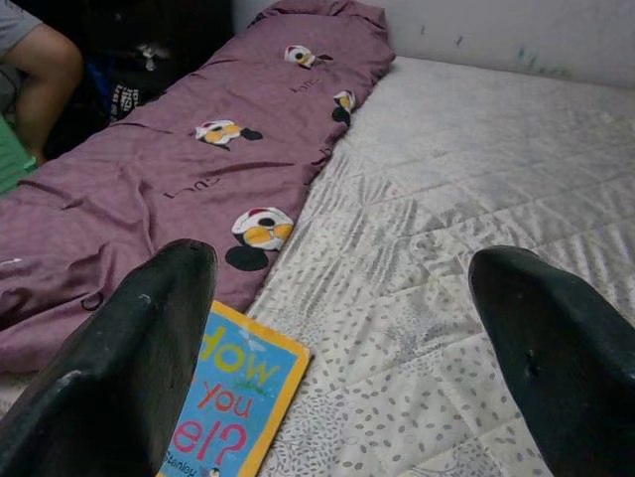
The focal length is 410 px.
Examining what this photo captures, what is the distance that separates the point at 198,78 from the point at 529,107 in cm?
83.6

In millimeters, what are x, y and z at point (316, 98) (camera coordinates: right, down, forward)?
(-12, -327, 919)

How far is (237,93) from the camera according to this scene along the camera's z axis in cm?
93.9

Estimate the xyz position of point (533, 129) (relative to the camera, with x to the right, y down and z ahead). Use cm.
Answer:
(48.6, -25.7, 91.5)

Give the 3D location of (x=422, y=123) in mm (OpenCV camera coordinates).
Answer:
(230, -269, 915)

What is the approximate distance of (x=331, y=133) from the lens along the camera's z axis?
32.19 inches

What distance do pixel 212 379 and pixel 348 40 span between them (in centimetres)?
104.2

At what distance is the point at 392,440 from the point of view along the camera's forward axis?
0.389 metres

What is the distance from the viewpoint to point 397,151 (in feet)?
2.673

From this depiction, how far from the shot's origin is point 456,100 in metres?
1.020

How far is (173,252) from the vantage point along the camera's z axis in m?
0.088

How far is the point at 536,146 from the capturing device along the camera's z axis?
0.855 m

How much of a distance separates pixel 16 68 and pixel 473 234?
1.144 metres

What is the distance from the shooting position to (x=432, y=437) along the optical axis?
0.392 m

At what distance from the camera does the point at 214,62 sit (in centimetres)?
107.5

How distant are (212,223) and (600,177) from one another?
0.733 metres

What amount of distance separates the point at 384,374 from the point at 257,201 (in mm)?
332

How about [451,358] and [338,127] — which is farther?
[338,127]

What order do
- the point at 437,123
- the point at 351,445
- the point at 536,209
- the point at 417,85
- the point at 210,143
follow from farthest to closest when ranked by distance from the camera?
the point at 417,85
the point at 437,123
the point at 210,143
the point at 536,209
the point at 351,445

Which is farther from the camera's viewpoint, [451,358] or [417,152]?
[417,152]

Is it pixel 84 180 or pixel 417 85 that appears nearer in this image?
pixel 84 180

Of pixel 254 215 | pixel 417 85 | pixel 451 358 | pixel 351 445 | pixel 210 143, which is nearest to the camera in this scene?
pixel 351 445

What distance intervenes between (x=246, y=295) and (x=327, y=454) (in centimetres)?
20.9
